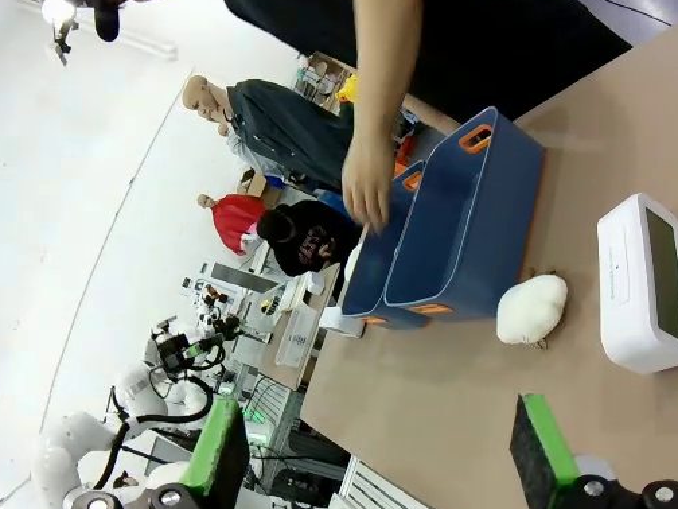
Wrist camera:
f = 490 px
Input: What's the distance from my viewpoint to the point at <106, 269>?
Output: Somewhere near 4.465m.
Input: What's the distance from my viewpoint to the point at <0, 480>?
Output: Somewhere near 3.625m.
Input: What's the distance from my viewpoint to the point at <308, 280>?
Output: Somewhere near 2.418m.
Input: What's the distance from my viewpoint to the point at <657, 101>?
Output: Somewhere near 0.432m.
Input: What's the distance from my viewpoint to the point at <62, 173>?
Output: Somewhere near 4.337m.
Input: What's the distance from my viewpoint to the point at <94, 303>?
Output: Somewhere near 4.375m.
